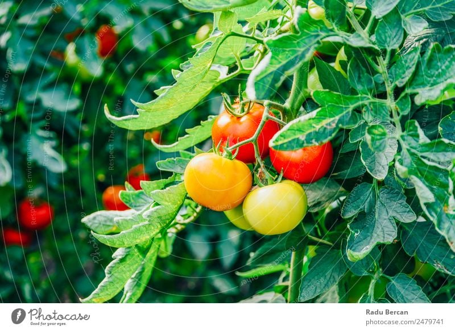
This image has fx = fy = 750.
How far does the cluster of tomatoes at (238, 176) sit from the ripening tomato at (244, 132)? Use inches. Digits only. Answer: 2.1
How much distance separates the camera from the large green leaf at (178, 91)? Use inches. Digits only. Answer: 29.4
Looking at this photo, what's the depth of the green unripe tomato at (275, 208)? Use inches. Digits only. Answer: 29.8
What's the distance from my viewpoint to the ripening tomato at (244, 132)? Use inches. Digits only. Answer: 31.3
